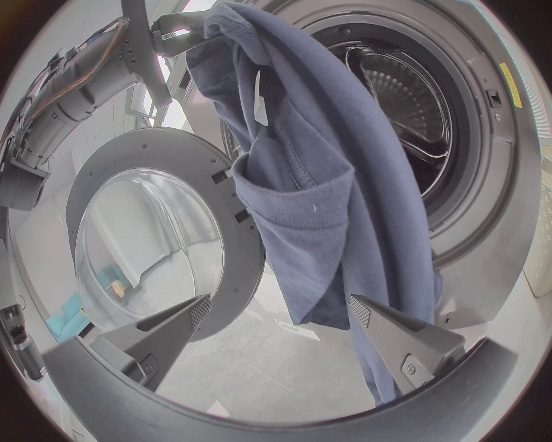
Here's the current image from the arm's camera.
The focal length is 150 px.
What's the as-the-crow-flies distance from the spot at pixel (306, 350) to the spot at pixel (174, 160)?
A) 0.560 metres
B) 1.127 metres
A)
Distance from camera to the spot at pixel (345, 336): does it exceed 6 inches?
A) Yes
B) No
A)
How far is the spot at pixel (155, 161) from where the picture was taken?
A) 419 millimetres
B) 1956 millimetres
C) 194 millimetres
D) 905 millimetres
C)
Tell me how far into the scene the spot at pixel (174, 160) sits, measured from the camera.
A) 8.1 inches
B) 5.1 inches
A)
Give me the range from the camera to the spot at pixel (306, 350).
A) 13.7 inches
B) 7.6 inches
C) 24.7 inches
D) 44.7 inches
A)
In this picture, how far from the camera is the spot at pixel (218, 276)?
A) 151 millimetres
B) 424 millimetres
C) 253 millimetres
C)
